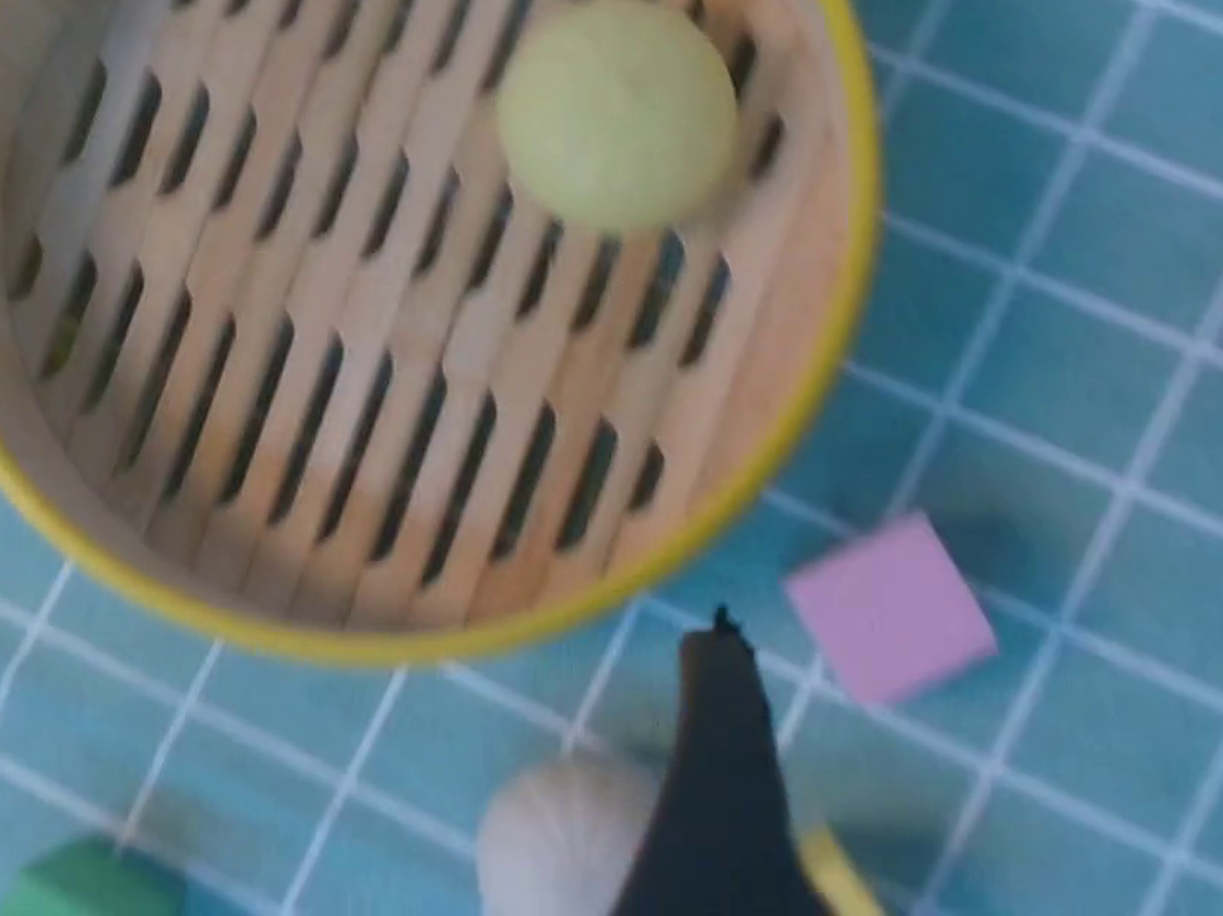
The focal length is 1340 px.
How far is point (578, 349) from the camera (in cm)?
33.1
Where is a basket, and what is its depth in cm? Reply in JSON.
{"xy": [381, 415], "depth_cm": 33.8}
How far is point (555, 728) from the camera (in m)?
0.352
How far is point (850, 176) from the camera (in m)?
0.292
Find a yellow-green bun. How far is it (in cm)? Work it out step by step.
Pixel: (618, 104)
Endpoints: (498, 114), (736, 114)
Size in the image = 736 - 498 = 238 px
Actual size ≈ 5.4 cm
Depth = focal length * actual size / size in the image = 1340 * 5.4 / 238 = 30.4 cm
